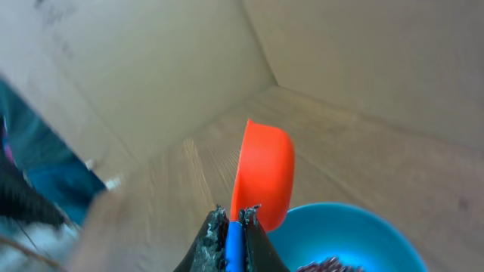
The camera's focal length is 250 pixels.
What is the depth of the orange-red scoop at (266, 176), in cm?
12.9
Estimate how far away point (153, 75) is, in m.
0.842
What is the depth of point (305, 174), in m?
0.464
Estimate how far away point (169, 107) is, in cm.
90.0
